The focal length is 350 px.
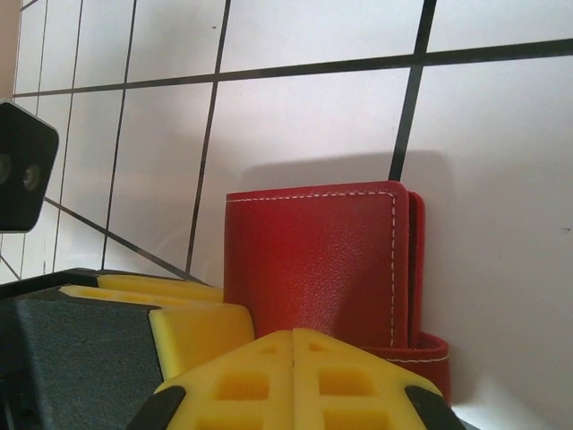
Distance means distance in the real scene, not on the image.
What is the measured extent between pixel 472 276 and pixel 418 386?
4.4 centimetres

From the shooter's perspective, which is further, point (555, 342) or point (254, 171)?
point (254, 171)

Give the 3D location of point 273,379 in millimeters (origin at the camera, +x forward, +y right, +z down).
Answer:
(67, -2, 31)

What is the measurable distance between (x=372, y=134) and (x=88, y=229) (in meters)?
0.24

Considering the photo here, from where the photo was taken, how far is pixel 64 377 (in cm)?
9.6

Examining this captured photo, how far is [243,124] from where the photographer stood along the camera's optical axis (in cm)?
15.6

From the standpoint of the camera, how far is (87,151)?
272mm

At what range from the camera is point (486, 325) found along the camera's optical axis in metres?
0.09

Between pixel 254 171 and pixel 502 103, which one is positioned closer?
pixel 502 103

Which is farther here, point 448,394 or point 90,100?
point 90,100

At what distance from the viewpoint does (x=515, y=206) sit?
0.292ft

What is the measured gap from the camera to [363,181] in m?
0.12

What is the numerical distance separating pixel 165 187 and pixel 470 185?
0.510 feet

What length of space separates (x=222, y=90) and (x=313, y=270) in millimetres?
103

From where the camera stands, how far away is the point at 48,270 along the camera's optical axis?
323 millimetres

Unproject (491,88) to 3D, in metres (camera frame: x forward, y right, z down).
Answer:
(0.093, 0.055, -0.035)

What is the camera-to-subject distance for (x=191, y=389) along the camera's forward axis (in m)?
0.06

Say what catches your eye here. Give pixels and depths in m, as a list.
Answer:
- card holder [312, 259]: 0.110 m
